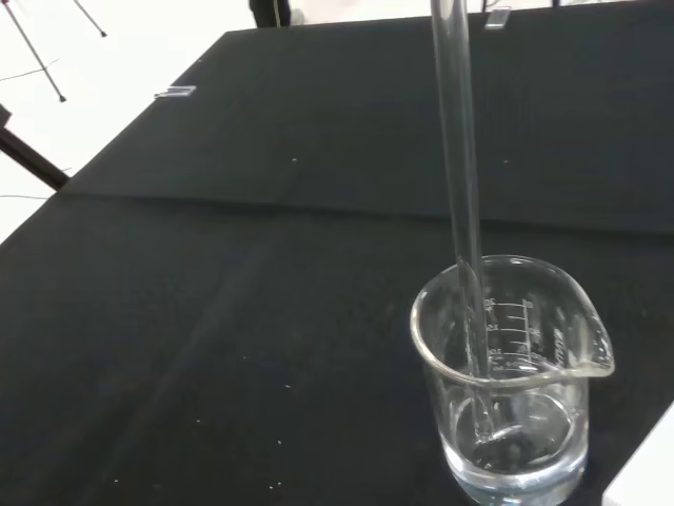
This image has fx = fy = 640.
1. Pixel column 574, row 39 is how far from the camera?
0.605 m
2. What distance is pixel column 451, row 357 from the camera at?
0.289 m
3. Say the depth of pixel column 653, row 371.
0.327 m
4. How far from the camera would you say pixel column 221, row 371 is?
0.393 m
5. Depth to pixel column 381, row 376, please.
0.362 m
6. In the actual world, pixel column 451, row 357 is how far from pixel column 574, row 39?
0.435 m
